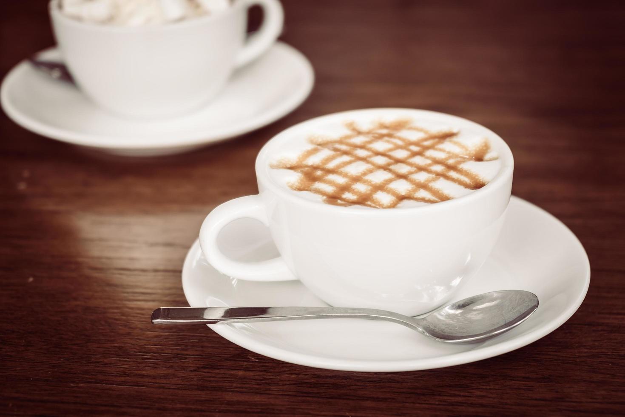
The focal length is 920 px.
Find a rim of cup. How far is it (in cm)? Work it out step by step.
Location: (393, 210)
Edge pixels: (255, 169), (514, 166)
Apparent size = √((514 − 255)² + (169 − 166)²) = 259 px
Physical size ≈ 9.7 cm
Distance from the camera = focal length × physical size / apparent size = 920 × 9.7 / 259 = 34.5 cm
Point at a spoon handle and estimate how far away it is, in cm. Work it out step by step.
Location: (268, 314)
Edge pixels: (151, 314), (414, 320)
Apparent size = √((414 − 151)² + (320 − 314)²) = 263 px
Physical size ≈ 9.6 cm
Distance from the camera = focal length × physical size / apparent size = 920 × 9.6 / 263 = 33.6 cm
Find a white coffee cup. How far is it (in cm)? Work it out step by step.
Location: (369, 236)
Edge pixels: (199, 238), (499, 229)
Apparent size = √((499 − 199)² + (238 − 229)²) = 300 px
Physical size ≈ 11.1 cm
Distance from the camera = focal length × physical size / apparent size = 920 × 11.1 / 300 = 34.0 cm
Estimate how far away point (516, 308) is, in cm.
33.9
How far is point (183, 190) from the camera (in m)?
0.484
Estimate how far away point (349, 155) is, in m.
0.377
